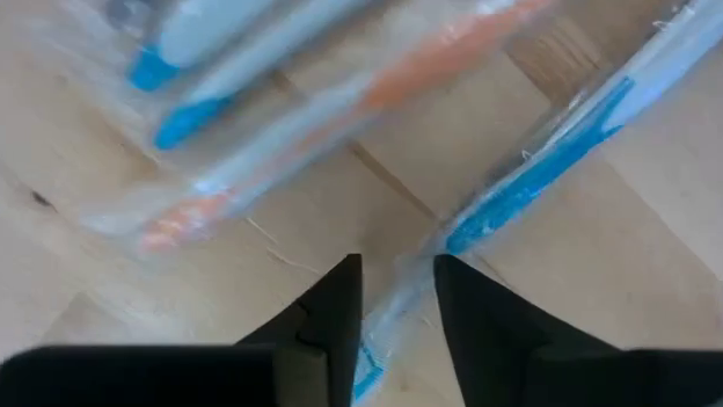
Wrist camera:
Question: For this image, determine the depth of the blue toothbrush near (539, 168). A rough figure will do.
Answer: Roughly 0.10 meters.

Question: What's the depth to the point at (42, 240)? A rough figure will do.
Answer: About 0.11 meters.

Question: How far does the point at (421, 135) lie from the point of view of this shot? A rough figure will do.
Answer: 0.10 meters from the camera.

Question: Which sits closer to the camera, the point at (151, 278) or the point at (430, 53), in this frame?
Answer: The point at (430, 53), by the look of it.

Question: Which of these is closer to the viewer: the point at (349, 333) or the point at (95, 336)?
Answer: It looks like the point at (349, 333) is nearer.

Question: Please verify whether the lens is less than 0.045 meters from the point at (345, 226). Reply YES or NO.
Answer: NO

